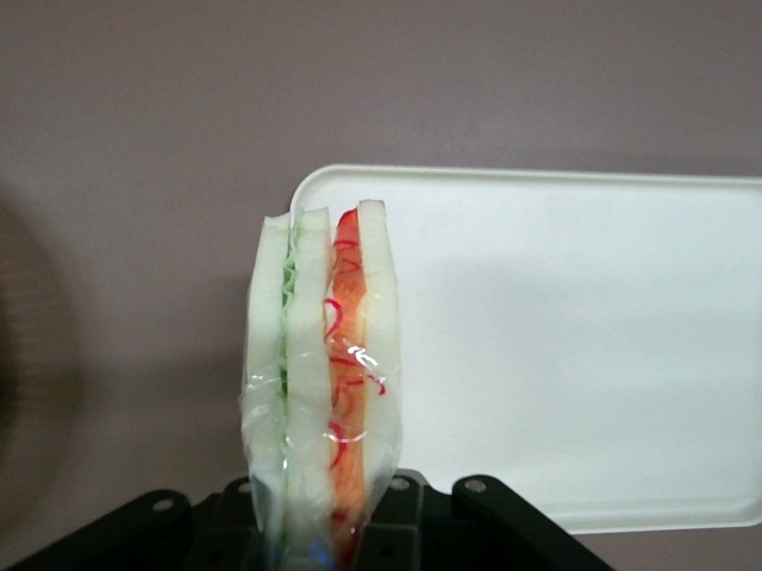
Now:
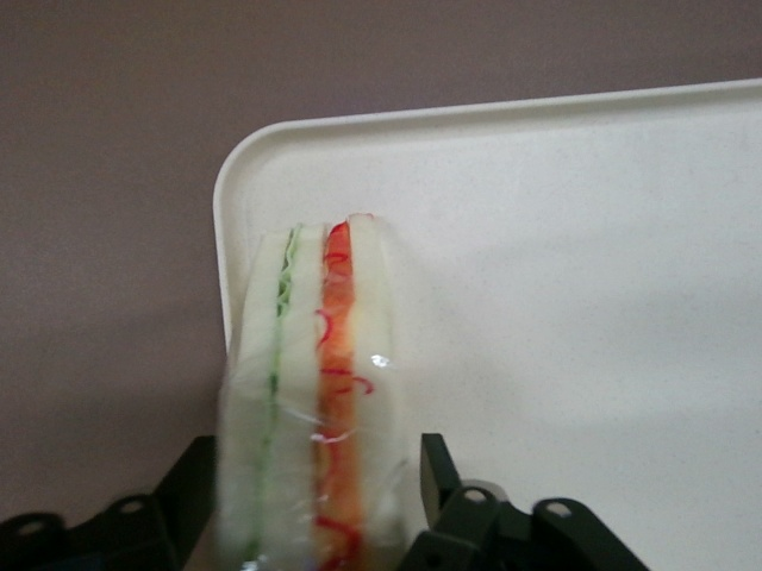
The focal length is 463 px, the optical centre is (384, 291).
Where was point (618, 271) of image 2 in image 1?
[527, 277]
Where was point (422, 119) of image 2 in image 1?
[421, 171]
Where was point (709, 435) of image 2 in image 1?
[566, 378]
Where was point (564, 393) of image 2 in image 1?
[487, 346]
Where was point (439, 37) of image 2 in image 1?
[438, 120]
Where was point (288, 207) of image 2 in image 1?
[334, 216]
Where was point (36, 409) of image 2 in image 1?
[161, 325]
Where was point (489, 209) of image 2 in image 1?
[456, 232]
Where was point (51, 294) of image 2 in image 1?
[176, 254]
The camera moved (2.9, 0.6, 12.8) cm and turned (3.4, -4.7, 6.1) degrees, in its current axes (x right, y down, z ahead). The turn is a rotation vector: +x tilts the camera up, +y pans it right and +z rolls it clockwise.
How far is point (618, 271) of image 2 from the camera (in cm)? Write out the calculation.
Same point in image 1: (527, 277)
Lens distortion: small
Corrected for the turn = (527, 277) rotated by (-3.4, 4.7, -6.1) degrees = (569, 287)
Shift in x = 569 - 618 = -49 px
Pixels from centre = 569 - 384 = 185 px
Depth = (focal length × move right - pixels from centre × move ahead) / shift = (463 × 2.9 - 185 × 12.8) / (-49) = (1342.7 - 2368) / (-49) = -1025.3 / (-49) = 20.9 cm
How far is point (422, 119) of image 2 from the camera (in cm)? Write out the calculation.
Same point in image 1: (421, 171)
Lens distortion: small
Corrected for the turn = (421, 171) rotated by (-3.4, 4.7, -6.1) degrees = (447, 194)
Shift in y = 194 - 119 = 75 px
Pixels from centre = 194 - 291 = -97 px
Depth = (focal length × move down - pixels from centre × move ahead) / shift = (463 × 0.6 - (-97) × 12.8) / 75 = (277.8 - (-1241.6)) / 75 = 1519.4 / 75 = 20.3 cm
